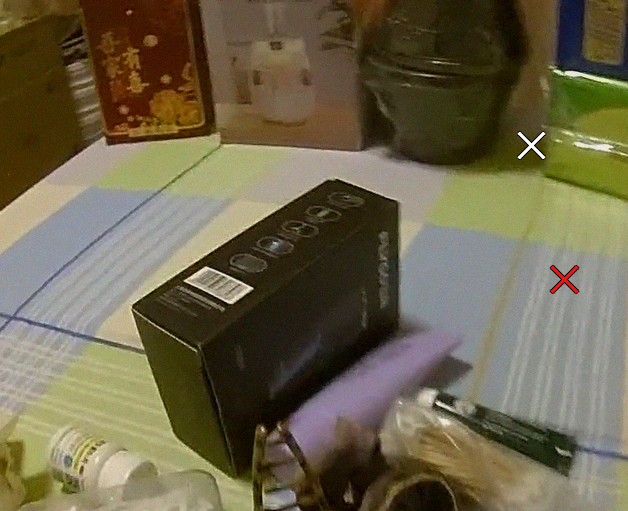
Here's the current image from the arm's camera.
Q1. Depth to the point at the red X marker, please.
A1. About 14.8 inches.

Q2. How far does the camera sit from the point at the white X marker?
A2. About 21.8 inches.

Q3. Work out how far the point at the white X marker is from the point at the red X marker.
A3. About 8.6 inches.

